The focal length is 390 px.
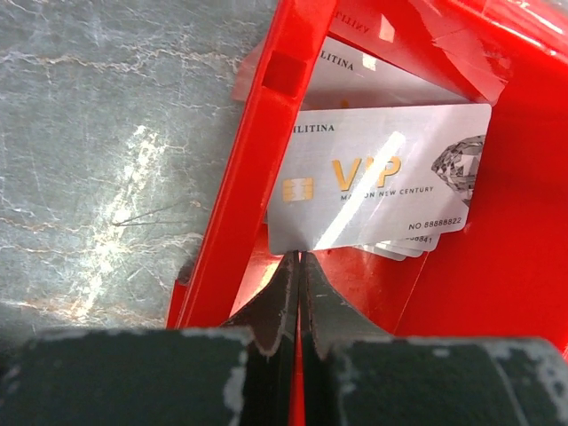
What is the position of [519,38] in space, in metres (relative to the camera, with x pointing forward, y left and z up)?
(0.083, -0.053, 0.039)

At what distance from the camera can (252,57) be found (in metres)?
0.146

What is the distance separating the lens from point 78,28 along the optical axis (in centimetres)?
13.4

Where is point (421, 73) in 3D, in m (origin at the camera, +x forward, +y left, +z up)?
(0.135, -0.049, 0.050)

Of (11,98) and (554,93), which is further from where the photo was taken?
(11,98)

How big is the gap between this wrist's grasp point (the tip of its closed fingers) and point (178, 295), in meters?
0.054

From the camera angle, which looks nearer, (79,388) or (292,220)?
(79,388)

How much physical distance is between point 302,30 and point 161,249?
0.113 meters

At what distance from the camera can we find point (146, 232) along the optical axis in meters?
0.157

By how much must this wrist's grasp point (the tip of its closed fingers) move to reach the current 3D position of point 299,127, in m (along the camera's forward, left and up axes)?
(-0.022, 0.001, 0.047)

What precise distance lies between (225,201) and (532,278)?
111mm

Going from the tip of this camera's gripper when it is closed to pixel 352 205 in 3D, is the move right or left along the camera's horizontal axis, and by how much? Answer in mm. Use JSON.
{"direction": "right", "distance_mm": 19}

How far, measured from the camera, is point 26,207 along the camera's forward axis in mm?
147

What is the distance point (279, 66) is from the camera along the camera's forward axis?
7.6 centimetres

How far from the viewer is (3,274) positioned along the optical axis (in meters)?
0.151

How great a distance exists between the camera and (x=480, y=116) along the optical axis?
142 mm

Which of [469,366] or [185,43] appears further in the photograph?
[185,43]

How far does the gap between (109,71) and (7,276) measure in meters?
0.088

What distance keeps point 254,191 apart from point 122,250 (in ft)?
0.315

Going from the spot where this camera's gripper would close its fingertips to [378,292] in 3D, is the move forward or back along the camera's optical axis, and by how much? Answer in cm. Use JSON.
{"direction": "forward", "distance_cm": 3.2}

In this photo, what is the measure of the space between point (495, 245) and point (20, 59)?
184mm

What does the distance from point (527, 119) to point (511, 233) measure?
1.70 inches

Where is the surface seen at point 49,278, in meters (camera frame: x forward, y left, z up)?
(0.155, 0.092, -0.026)

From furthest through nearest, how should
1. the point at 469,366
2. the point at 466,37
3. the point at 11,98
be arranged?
the point at 11,98 → the point at 466,37 → the point at 469,366

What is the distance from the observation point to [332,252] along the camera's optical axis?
0.170 m

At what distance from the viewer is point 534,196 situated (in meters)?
0.134

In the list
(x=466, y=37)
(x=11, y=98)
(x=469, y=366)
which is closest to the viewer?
(x=469, y=366)
